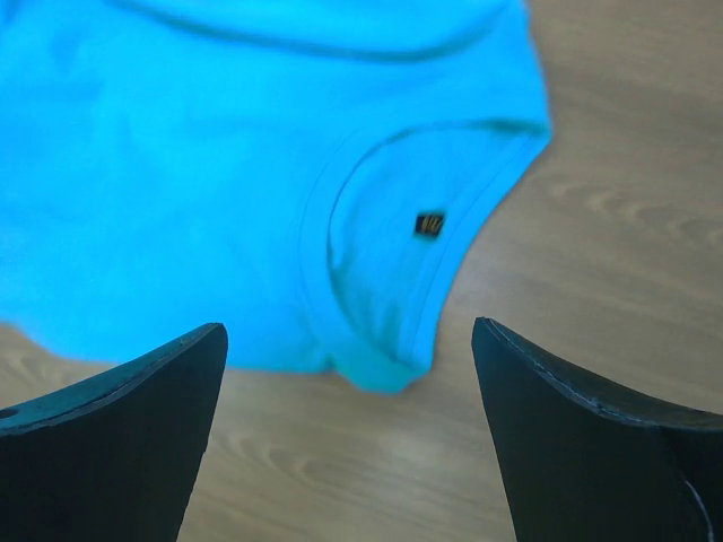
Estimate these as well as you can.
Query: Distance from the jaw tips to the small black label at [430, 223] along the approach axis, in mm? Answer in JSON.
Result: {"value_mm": 118}
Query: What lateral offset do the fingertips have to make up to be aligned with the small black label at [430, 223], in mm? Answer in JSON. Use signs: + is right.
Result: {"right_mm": 47}
